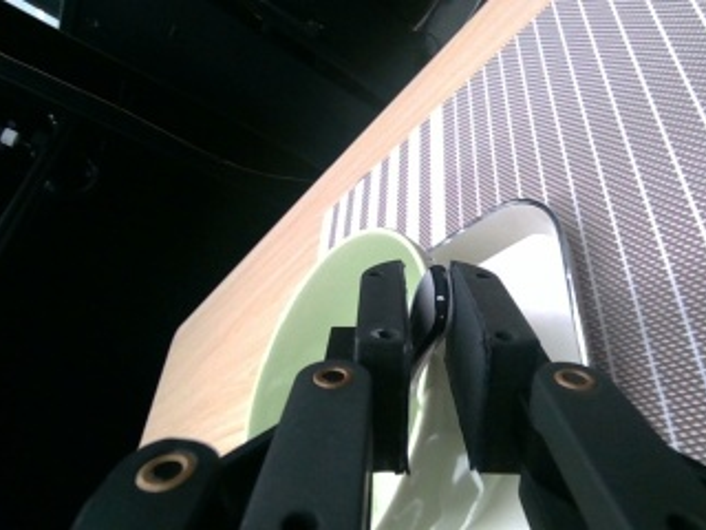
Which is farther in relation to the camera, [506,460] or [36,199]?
[36,199]

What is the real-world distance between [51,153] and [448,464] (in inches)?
58.47

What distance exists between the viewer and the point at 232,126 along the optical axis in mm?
1496

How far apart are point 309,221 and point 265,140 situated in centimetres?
116.3

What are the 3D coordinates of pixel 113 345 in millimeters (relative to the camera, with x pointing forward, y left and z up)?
(1266, 616, -208)

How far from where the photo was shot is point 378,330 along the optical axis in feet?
0.262

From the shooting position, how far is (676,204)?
15.6 centimetres

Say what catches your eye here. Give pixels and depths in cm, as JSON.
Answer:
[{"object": "bowl", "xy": [318, 321], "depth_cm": 22.0}]

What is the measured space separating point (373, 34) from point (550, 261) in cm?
170.2

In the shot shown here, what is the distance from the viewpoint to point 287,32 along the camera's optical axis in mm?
1419

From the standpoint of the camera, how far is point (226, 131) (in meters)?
1.498

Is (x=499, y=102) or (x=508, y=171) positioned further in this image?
(x=499, y=102)

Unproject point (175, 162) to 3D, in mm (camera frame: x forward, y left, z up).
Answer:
(1479, 536, 311)

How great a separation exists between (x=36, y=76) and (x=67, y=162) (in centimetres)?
22.3

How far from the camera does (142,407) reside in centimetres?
125.7

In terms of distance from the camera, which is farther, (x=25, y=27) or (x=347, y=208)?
(x=25, y=27)

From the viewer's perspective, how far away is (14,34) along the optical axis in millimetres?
1273

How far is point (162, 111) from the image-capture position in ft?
4.704
